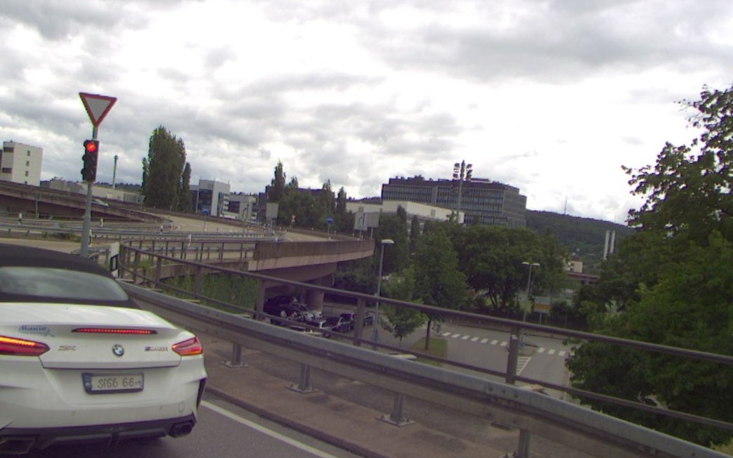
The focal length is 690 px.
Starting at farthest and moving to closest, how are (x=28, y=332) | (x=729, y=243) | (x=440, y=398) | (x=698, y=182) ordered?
(x=698, y=182) > (x=729, y=243) > (x=440, y=398) > (x=28, y=332)

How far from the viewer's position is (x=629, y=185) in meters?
18.0

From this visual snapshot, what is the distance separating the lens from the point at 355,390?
773 centimetres

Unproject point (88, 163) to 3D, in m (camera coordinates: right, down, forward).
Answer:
(-6.21, -1.42, 15.16)

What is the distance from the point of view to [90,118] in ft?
50.3

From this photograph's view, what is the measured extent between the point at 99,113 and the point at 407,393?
40.2 feet

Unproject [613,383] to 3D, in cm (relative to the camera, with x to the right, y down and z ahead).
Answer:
(550, 336, 1586)

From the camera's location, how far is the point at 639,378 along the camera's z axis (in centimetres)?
1493

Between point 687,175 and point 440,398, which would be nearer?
point 440,398

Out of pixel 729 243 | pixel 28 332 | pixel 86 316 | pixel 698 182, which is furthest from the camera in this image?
pixel 698 182

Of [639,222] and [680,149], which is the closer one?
[680,149]

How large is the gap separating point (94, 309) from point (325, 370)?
2791 millimetres

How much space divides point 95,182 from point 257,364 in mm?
8514

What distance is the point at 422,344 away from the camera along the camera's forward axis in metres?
59.7

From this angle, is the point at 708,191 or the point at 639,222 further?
the point at 639,222

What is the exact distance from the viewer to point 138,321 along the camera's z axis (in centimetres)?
455

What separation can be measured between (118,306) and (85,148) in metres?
11.7

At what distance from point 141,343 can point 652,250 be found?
15.9 m

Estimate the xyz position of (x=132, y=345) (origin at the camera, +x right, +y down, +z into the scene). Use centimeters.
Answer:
(-143, 68, 409)

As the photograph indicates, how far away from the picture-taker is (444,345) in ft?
201

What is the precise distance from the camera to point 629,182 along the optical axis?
17890 millimetres

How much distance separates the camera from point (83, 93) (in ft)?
51.1

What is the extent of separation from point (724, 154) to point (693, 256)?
234cm
